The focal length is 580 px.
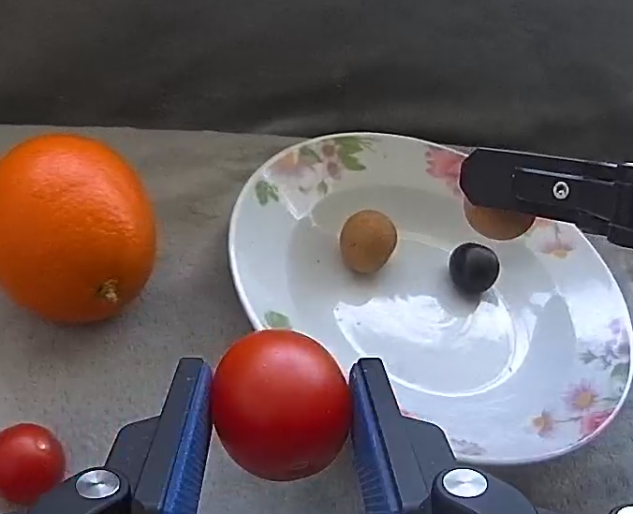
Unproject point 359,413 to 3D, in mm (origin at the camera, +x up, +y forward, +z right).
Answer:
(-29, 105, 8)

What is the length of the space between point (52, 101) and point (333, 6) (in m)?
0.165

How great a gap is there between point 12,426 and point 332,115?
0.261 m

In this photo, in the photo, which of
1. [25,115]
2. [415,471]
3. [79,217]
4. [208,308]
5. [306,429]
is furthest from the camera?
[25,115]

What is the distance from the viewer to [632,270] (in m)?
0.312

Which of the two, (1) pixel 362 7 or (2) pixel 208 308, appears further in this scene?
(1) pixel 362 7

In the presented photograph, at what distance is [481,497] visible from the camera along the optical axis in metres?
0.074

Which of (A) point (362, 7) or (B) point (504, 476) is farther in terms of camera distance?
(A) point (362, 7)

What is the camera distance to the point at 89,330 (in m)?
0.197

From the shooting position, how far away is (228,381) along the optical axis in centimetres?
10.9

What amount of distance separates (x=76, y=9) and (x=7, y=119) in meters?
0.078

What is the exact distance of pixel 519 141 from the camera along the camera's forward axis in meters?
0.391

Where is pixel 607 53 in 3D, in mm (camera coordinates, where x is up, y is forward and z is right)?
(144, 361, 213)

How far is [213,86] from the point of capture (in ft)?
1.027

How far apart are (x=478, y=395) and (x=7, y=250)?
0.580ft

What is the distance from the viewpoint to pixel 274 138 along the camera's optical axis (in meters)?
0.312

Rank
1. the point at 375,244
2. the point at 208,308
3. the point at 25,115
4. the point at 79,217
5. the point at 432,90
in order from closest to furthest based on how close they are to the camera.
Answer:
the point at 79,217 → the point at 208,308 → the point at 375,244 → the point at 25,115 → the point at 432,90

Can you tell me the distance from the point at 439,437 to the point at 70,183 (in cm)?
13.5

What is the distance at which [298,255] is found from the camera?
0.766 ft

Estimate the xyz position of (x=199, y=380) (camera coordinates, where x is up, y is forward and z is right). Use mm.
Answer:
(-24, 107, -22)

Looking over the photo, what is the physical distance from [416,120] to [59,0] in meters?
0.229

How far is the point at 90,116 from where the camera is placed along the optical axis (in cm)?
30.3

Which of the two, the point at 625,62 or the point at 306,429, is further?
the point at 625,62
